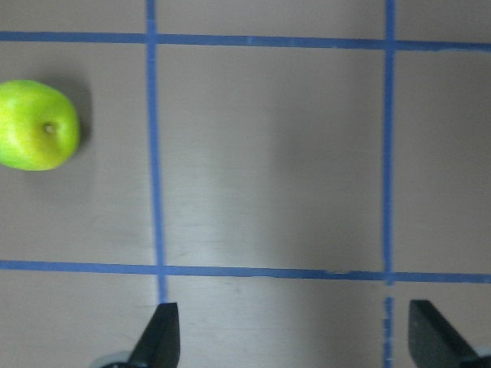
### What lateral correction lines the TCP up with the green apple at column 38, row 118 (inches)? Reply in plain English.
To line the gripper up with the green apple at column 38, row 118, it needs to move 8.1in to the left.

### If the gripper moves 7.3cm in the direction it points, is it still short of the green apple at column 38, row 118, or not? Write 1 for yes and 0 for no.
1

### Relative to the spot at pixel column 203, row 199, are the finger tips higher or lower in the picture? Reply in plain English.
In the picture, the finger tips appear lower than the spot at pixel column 203, row 199.

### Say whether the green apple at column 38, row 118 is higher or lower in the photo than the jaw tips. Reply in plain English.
In the photo, the green apple at column 38, row 118 appears higher than the jaw tips.

